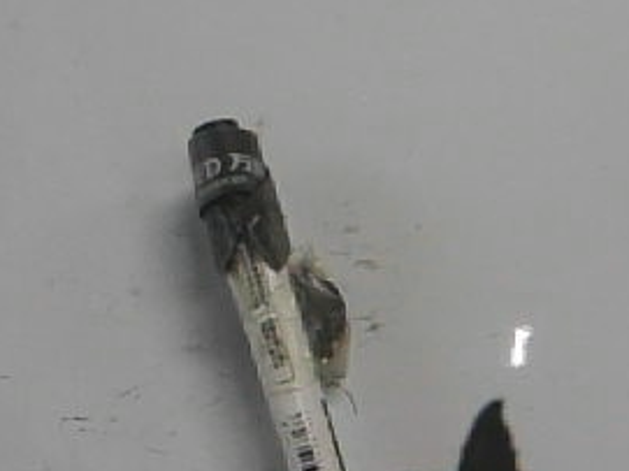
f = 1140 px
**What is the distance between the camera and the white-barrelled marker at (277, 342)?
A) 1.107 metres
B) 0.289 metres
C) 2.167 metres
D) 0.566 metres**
B

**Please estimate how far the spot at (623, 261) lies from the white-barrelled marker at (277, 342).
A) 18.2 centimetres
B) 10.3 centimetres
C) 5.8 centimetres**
B

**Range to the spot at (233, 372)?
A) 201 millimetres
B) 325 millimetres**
B

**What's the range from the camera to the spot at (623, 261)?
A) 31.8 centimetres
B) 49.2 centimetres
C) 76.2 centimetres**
A

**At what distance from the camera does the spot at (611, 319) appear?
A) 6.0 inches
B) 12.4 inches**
B

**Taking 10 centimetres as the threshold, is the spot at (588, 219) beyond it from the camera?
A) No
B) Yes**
B

